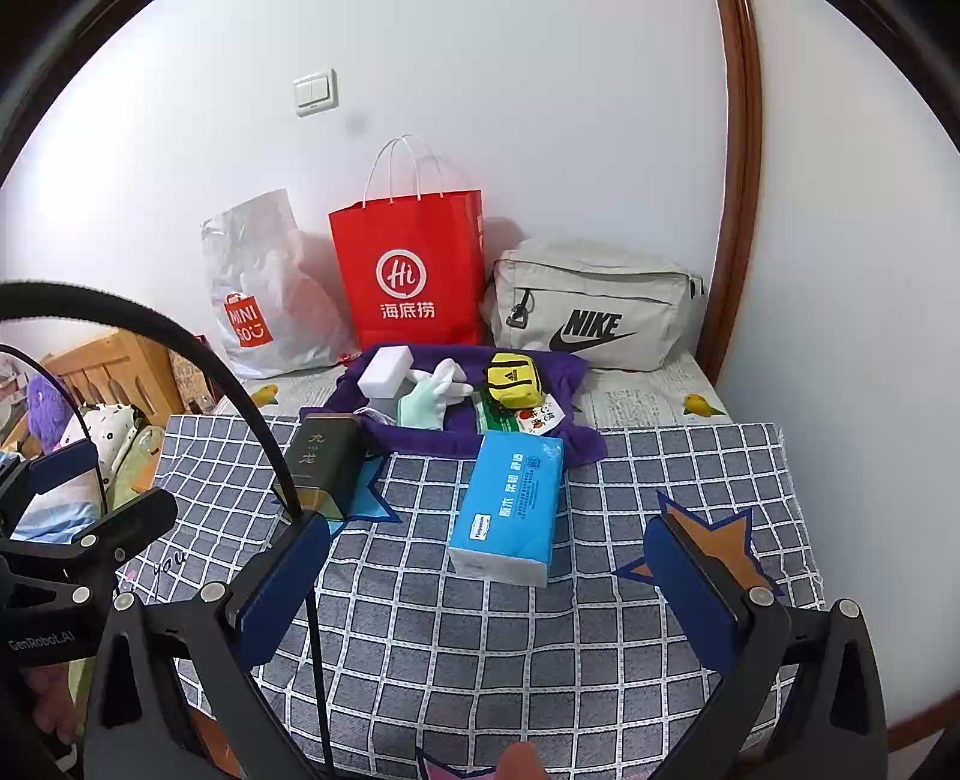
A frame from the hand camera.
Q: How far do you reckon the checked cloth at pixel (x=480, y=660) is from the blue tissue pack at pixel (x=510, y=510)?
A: 0.142 m
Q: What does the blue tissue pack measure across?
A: 0.088 m
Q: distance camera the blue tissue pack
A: 0.326 m
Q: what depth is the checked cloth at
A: 0.269 m
